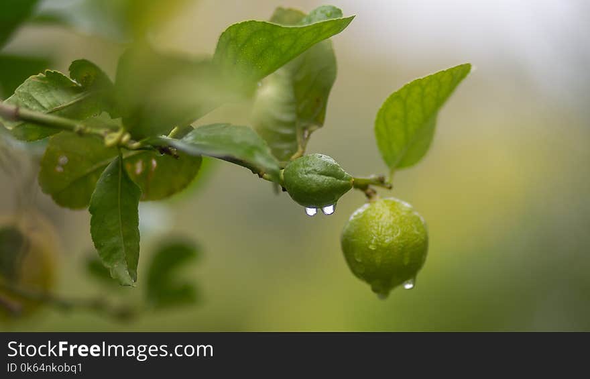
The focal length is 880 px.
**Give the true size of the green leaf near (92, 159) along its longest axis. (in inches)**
3 inches

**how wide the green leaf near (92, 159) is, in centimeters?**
4 centimeters

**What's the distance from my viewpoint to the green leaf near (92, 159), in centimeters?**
38 centimeters

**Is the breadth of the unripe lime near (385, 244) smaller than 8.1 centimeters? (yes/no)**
yes

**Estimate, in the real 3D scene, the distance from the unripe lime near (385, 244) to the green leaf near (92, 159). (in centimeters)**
13 centimeters

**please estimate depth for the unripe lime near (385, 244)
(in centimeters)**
37 centimeters

